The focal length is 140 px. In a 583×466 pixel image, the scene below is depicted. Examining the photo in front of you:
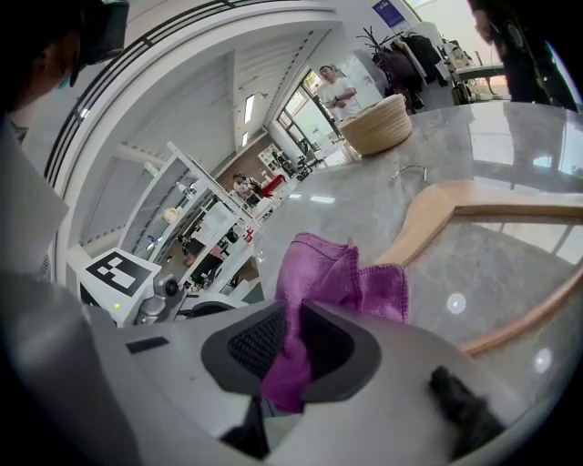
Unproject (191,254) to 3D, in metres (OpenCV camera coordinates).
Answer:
(-1.169, 0.249, 1.317)

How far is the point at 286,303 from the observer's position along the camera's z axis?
9.6cm

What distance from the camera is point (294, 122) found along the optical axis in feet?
12.634

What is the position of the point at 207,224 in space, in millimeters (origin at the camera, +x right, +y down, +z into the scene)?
(-1021, -91, 1421)

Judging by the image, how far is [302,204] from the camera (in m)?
0.348

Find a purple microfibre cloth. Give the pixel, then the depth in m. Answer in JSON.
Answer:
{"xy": [337, 278], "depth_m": 0.098}

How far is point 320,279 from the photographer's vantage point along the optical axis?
10.5 cm

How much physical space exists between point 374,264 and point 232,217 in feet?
5.762

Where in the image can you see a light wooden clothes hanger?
[474, 196]

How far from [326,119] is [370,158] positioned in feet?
13.913

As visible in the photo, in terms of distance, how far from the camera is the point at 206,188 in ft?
3.573

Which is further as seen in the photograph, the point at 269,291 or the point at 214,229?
the point at 214,229

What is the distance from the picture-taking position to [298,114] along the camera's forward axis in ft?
11.671

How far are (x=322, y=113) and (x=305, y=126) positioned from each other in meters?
0.871

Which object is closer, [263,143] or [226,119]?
[226,119]

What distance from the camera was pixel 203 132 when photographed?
234.0cm

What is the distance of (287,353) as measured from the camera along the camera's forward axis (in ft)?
0.298

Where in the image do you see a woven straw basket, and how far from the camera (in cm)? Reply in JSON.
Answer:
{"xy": [374, 123], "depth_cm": 20.8}

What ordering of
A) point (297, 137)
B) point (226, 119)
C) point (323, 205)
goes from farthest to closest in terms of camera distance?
point (297, 137)
point (226, 119)
point (323, 205)

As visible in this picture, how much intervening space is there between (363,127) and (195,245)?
1.817m
